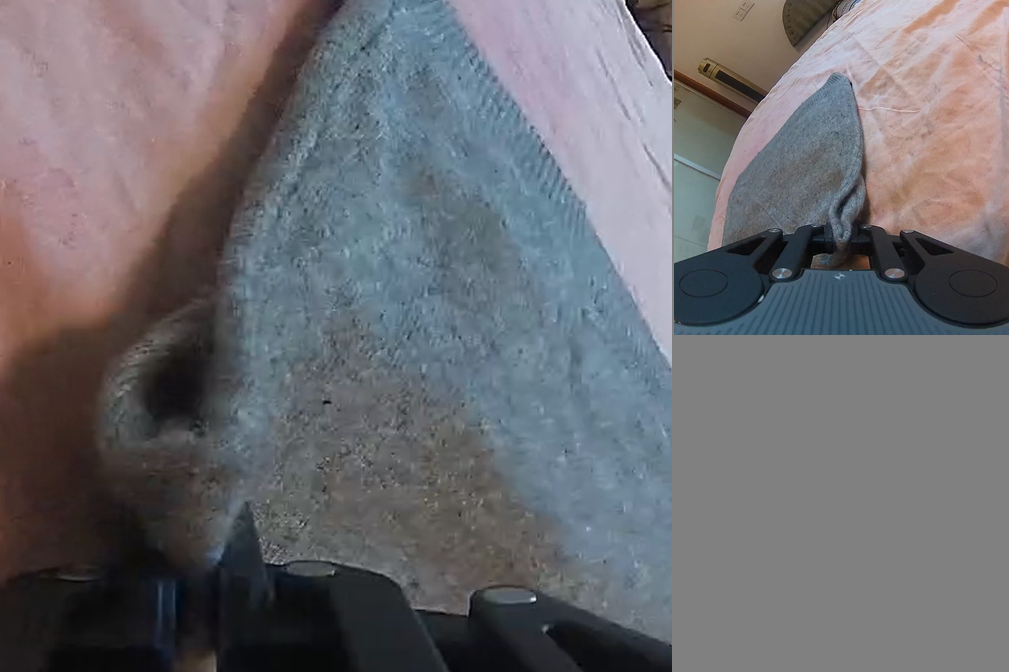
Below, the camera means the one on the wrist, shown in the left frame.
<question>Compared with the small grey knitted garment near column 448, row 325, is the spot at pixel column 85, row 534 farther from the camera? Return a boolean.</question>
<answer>false</answer>
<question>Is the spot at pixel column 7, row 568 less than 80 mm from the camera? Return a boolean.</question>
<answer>false</answer>
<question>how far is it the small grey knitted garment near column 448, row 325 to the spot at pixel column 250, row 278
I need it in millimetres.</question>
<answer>75 mm</answer>
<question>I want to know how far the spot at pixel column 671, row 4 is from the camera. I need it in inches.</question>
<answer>53.7 in</answer>
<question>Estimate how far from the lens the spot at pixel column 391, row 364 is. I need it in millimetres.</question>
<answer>217 mm</answer>
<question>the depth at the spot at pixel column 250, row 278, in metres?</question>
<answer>0.185 m</answer>
